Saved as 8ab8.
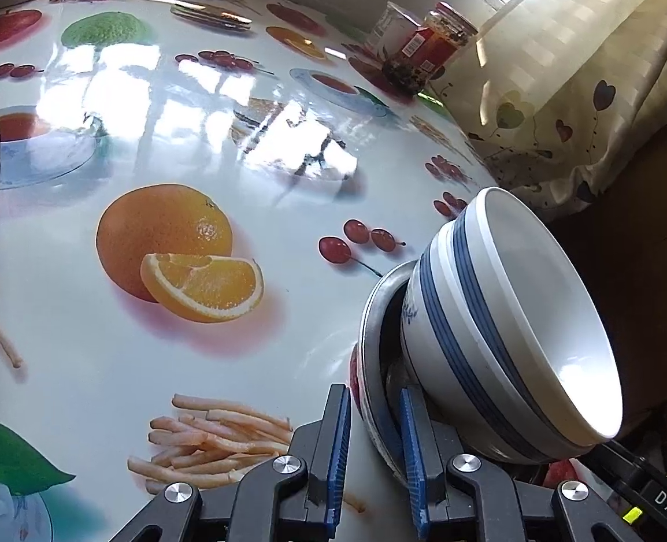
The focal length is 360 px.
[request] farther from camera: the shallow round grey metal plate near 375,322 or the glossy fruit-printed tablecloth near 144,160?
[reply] glossy fruit-printed tablecloth
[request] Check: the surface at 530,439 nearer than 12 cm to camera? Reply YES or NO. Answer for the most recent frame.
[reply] YES.
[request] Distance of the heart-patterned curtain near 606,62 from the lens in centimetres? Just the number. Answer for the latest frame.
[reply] 43.4
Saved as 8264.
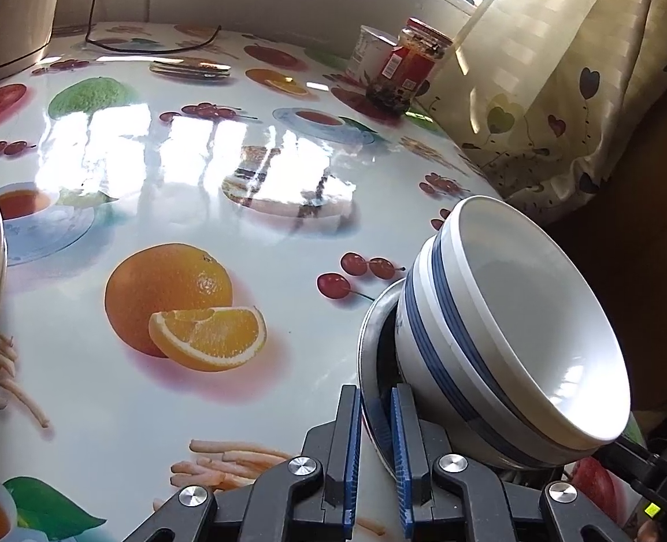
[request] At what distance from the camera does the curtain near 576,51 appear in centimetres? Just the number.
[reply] 47.1
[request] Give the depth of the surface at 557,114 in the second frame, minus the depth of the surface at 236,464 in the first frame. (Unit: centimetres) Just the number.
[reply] 47.5
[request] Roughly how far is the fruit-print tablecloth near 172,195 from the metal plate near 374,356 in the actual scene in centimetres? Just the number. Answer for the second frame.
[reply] 15.7
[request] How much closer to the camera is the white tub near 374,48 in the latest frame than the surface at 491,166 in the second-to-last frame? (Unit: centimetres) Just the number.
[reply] 15.1
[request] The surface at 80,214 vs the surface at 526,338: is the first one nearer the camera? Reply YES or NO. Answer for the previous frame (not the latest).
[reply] NO.
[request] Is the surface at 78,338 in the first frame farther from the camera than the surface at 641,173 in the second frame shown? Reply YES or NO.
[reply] NO.
